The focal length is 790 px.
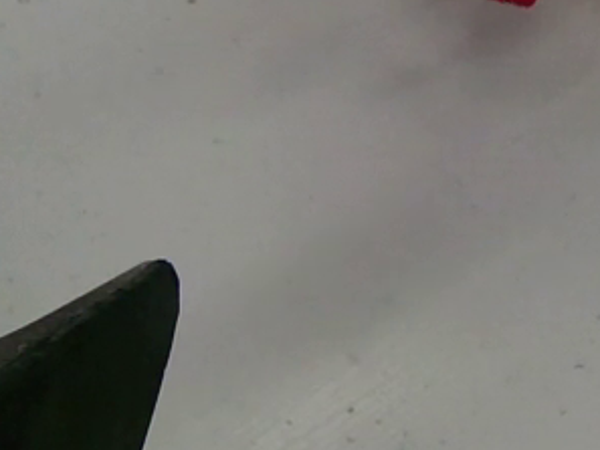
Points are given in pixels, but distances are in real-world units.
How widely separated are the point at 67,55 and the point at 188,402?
0.246 meters

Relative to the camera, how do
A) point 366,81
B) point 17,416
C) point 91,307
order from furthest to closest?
point 366,81, point 91,307, point 17,416

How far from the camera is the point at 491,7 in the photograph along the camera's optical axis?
0.616 m

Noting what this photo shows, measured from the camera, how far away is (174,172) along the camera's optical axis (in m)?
0.502

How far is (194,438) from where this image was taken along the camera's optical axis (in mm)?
426

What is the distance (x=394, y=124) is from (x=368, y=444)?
0.715 feet

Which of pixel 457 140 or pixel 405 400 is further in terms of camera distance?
pixel 457 140

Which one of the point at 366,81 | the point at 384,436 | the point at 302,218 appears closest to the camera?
the point at 384,436

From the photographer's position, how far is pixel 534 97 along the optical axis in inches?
22.45

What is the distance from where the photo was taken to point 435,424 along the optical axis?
44.0 centimetres

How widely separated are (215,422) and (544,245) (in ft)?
0.758

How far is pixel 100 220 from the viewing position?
48.1 centimetres

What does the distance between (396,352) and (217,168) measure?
15.9cm

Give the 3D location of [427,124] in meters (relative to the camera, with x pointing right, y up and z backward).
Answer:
(0.089, 0.071, -0.545)

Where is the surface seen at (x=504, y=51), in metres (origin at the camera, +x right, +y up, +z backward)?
(0.158, 0.135, -0.591)

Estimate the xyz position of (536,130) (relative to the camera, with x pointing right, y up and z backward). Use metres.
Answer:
(0.172, 0.068, -0.554)

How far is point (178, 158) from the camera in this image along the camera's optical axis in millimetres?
508

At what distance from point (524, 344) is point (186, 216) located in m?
0.215

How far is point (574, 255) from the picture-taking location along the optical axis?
50.4cm

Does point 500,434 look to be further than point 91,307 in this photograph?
Yes

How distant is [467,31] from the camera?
0.597 metres

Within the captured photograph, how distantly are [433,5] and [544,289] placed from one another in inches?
9.93

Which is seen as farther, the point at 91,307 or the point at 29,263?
the point at 29,263
